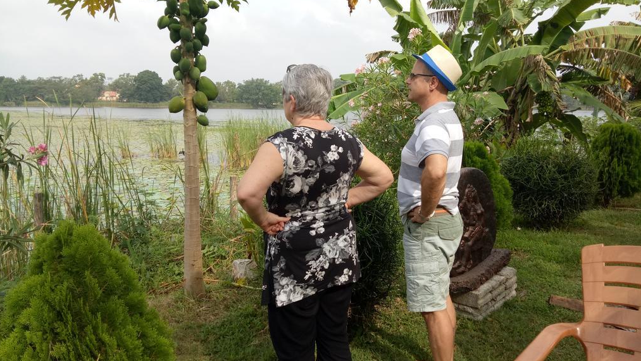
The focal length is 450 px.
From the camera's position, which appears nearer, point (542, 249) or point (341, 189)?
point (341, 189)

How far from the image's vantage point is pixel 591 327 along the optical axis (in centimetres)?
226

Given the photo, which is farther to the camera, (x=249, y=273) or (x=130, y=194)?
(x=130, y=194)

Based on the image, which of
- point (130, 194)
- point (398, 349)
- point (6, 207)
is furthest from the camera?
point (130, 194)

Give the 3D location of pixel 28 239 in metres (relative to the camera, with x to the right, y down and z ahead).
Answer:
(-1.65, 0.33, 2.54)

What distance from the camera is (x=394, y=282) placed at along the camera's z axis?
3.61 metres

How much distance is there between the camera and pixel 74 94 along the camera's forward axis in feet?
16.7

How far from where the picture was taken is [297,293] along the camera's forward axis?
2022 mm

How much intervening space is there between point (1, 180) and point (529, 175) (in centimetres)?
717

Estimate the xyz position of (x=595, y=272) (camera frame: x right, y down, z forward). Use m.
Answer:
(1.43, 0.47, 2.33)

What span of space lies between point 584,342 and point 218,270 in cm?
347

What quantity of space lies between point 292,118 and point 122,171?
12.5 ft

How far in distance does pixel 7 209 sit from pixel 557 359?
4960 mm

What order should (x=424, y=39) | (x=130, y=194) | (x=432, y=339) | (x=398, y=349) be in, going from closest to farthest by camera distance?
(x=432, y=339), (x=398, y=349), (x=130, y=194), (x=424, y=39)

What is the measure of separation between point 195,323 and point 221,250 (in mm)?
1371

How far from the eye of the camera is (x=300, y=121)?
80.2 inches

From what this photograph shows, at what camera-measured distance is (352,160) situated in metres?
2.11

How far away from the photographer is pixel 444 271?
268 cm

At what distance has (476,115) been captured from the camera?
6653 mm

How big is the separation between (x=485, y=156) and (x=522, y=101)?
248 inches

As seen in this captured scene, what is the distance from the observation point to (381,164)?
2.33 metres

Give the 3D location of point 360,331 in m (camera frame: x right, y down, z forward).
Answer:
(0.31, 1.17, 3.47)

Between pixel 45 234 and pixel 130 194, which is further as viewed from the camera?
pixel 130 194
